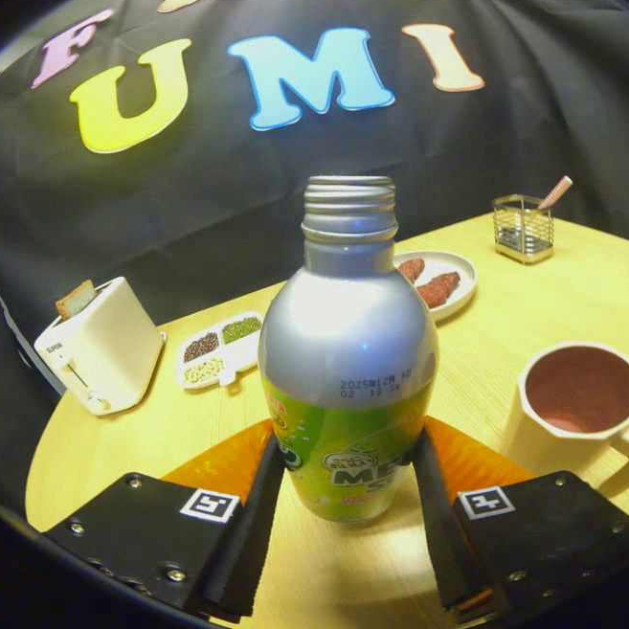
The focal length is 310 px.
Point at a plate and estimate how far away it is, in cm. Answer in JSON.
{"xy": [466, 287], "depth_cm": 42.5}
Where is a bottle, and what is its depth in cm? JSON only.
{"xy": [348, 351], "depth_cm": 8.2}
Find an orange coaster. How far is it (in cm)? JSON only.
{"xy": [471, 462], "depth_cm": 9.3}
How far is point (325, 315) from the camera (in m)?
0.085
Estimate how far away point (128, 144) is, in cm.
45.4
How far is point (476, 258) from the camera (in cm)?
52.8
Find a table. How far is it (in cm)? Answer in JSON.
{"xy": [618, 295], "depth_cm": 33.1}
